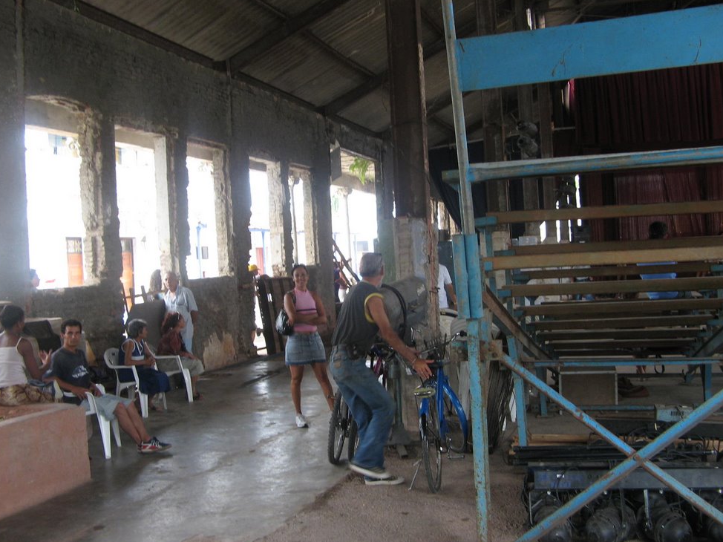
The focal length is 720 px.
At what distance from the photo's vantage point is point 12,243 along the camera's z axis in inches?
300

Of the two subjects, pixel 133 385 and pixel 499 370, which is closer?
pixel 499 370

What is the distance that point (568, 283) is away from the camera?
479 centimetres

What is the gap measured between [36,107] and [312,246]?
7.61 metres

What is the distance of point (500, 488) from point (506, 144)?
9.42 metres

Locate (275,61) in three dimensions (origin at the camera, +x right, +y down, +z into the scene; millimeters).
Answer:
(-1523, -3692, 12605)

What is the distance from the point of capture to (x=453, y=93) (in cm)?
307

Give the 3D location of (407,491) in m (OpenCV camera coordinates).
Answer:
(0.32, 1.54, 5.03)

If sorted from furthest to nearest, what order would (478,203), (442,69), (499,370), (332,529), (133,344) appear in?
(478,203) → (442,69) → (133,344) → (499,370) → (332,529)

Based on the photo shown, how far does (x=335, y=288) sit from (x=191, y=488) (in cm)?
1156

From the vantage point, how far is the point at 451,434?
6.45 meters

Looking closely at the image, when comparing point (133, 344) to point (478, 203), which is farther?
point (478, 203)

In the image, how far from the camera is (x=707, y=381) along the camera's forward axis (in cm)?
609

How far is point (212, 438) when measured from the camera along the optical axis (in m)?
6.81

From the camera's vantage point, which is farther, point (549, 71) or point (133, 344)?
point (133, 344)

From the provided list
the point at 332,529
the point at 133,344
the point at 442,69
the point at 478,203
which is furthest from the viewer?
the point at 478,203

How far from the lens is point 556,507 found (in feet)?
13.0

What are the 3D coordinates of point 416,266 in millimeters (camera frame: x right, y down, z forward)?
(563, -50, 7410)

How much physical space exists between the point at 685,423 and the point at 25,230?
699cm

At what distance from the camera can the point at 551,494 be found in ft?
13.4

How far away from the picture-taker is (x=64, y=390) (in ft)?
20.5

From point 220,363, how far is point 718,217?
45.1 feet

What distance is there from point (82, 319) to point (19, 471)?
156 inches
